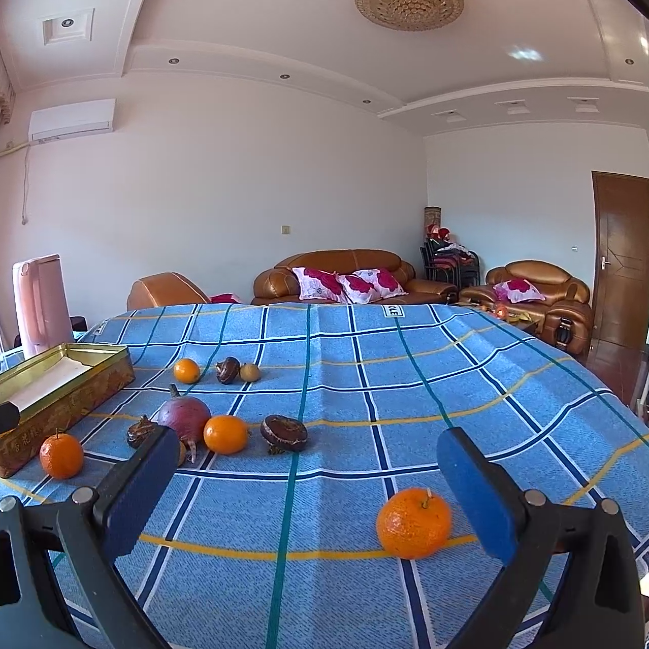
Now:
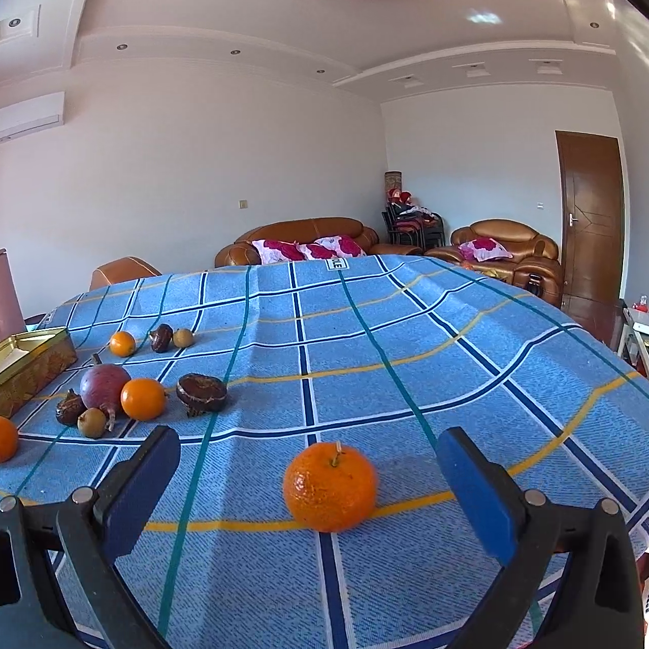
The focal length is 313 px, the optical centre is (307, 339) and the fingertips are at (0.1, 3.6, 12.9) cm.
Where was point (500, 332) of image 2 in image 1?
[543, 394]
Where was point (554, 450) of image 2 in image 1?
[580, 498]
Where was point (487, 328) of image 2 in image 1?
[532, 389]
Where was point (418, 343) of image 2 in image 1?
[471, 398]
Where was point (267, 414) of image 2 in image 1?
[345, 457]
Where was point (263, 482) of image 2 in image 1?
[350, 517]
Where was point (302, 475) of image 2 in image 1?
[400, 514]
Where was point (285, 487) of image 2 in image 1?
[380, 523]
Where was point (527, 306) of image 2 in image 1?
[567, 370]
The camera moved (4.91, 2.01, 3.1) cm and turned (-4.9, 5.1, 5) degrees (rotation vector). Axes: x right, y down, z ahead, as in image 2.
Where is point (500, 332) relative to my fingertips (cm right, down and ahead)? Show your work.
Match in image 1: (543, 394)
Lens distortion: too large to triangulate
Depth by eye ≈ 24.1 cm
Right of the camera ≈ 17.3 cm
Down from the camera ≈ -0.6 cm
Offset = (right, down, depth) − fingertips = (17.3, -0.6, 24.1) − (0.1, 3.6, 12.9) = (17.2, -4.2, 11.2) cm
If I closed now, would that point be between the fingertips? no
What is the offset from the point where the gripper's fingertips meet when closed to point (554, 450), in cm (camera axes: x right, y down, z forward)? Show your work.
Match in image 1: (580, 498)
Lens distortion: too large to triangulate
Depth by eye ≈ 13.6 cm
Right of the camera ≈ 15.0 cm
Down from the camera ≈ 6.8 cm
Offset = (right, down, depth) − fingertips = (15.0, 6.8, 13.6) − (0.1, 3.6, 12.9) = (14.9, 3.2, 0.7) cm
If I closed now, would that point be between the fingertips? no
